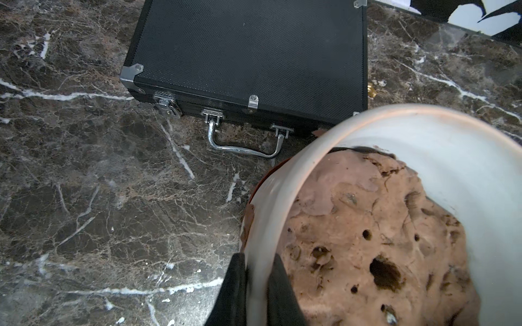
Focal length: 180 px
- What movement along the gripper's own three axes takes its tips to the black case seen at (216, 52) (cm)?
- Left: 4.8 cm, up: 9.5 cm, forward: 18.9 cm.
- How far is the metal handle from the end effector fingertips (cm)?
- 17.2 cm.
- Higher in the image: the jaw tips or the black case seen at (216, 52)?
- The black case seen at (216, 52).
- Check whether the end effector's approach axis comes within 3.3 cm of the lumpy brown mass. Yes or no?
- No.
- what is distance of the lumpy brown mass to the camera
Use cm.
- 11.7 cm.
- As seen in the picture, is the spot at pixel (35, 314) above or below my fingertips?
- Below.
